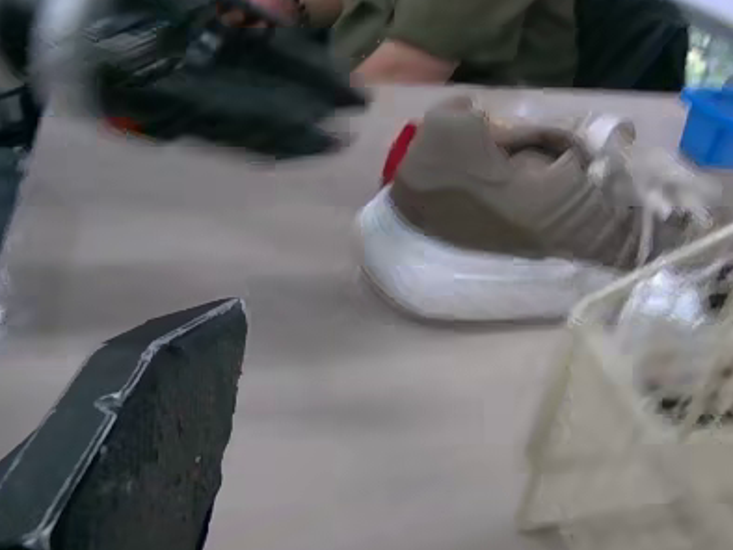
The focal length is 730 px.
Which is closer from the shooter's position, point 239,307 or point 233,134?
point 239,307

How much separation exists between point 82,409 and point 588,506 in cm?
25.1

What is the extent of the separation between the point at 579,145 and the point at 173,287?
8.70 inches

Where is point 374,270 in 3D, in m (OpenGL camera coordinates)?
(0.004, 0.002, -0.396)

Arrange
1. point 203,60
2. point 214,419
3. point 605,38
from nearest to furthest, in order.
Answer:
point 214,419 < point 203,60 < point 605,38

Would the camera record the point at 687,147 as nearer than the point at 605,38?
Yes

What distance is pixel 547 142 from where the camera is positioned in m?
0.380

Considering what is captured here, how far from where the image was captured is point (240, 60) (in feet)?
1.048

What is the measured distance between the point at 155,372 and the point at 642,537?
9.87 inches

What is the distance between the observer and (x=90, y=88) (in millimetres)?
286

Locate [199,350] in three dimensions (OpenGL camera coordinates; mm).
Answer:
(-19, -9, -89)

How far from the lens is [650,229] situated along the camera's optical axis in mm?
363

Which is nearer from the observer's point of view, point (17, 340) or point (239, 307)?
point (239, 307)

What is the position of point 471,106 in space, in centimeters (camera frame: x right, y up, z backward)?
(5.3, 8.6, -36.7)

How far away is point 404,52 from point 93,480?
854 mm

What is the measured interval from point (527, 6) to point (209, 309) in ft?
2.838

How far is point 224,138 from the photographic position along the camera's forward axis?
1.015 ft

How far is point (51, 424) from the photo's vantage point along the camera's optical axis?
70 millimetres

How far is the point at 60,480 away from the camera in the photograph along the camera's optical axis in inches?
2.51

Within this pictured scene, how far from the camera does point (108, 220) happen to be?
43.0cm

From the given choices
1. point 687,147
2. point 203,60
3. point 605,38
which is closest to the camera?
point 203,60

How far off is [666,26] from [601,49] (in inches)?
3.44

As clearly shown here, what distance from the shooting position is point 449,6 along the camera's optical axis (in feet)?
2.765
